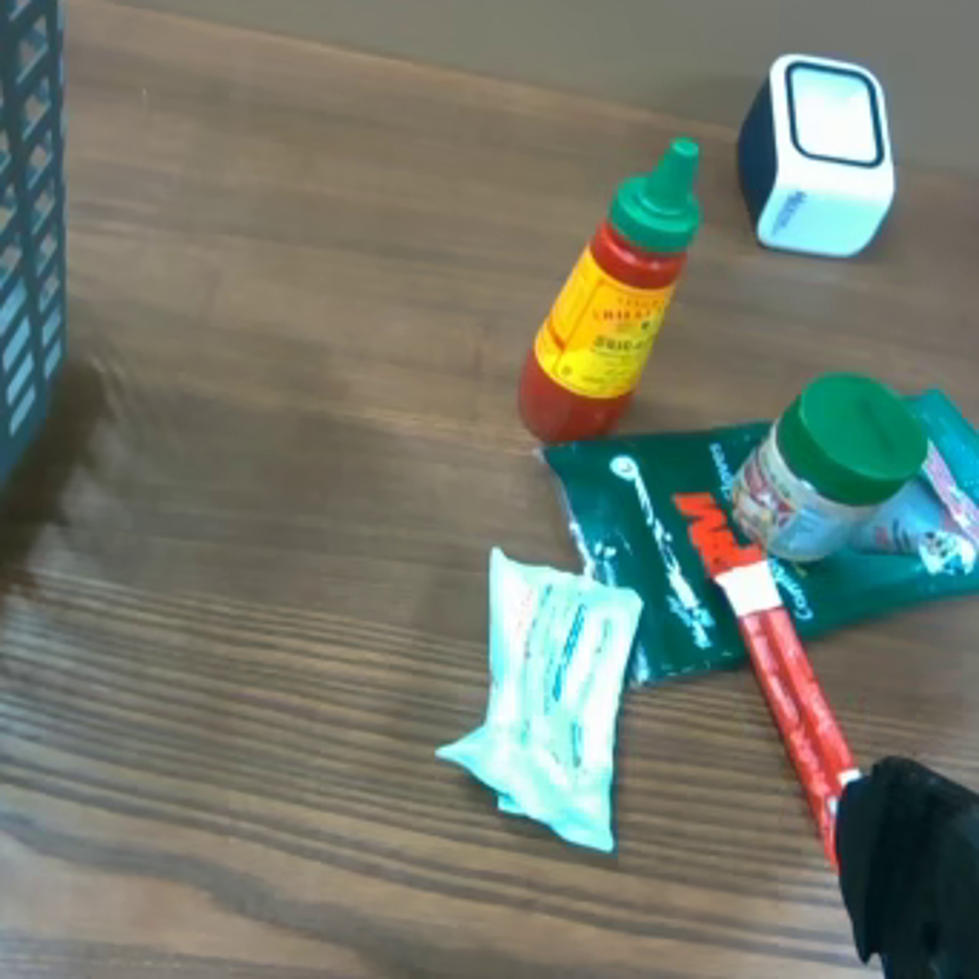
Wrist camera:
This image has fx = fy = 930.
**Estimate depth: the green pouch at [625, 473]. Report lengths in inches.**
About 19.9 inches

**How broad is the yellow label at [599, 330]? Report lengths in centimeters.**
About 5.2 centimeters

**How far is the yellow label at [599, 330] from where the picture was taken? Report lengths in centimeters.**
About 46.2 centimeters

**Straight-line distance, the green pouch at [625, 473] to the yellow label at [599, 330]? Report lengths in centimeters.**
About 8.6 centimeters

